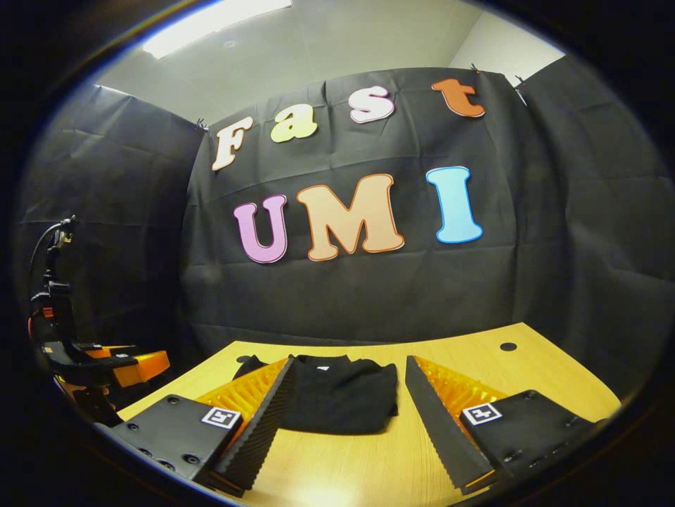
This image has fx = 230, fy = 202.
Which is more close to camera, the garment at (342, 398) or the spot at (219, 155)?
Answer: The garment at (342, 398).
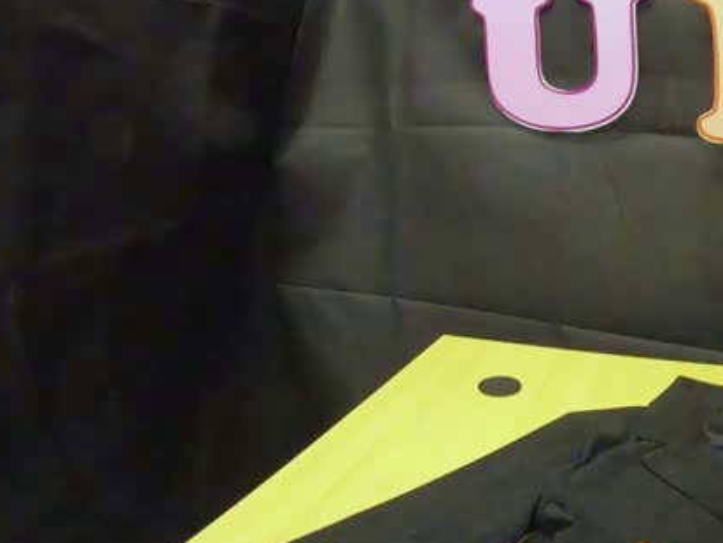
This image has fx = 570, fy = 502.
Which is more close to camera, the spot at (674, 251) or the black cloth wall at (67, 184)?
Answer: The black cloth wall at (67, 184).
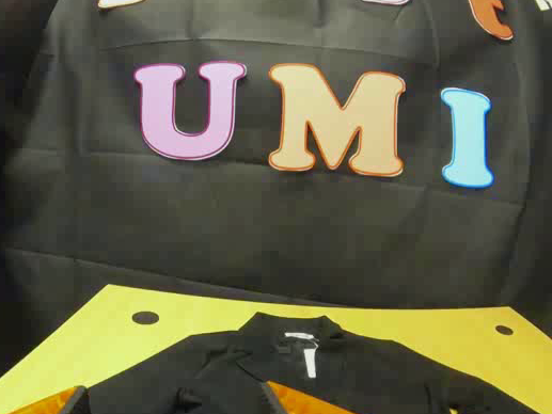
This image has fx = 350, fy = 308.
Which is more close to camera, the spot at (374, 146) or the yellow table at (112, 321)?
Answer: The yellow table at (112, 321).
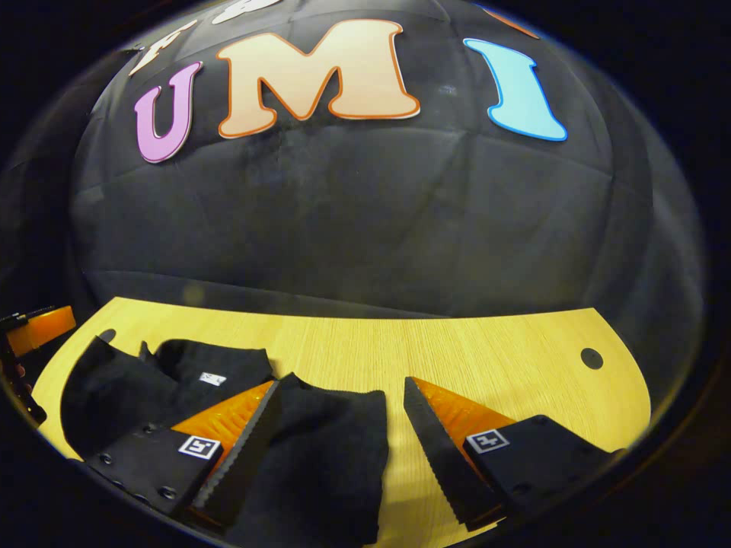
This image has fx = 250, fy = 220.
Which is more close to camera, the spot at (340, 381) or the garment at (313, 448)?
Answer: The garment at (313, 448).
